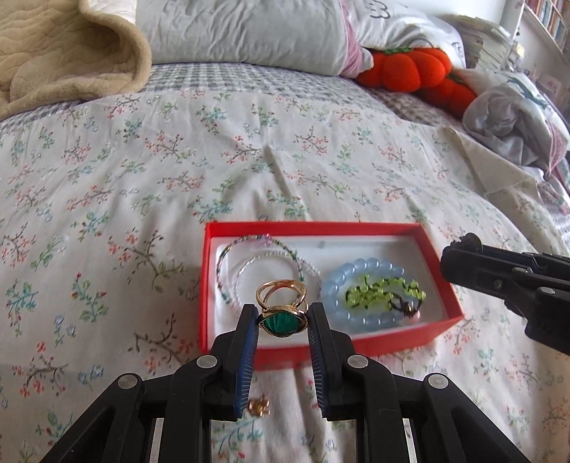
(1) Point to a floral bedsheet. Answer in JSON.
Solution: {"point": [143, 178]}
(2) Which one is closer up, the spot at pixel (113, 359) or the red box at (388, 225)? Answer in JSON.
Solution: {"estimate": "spot at pixel (113, 359)"}
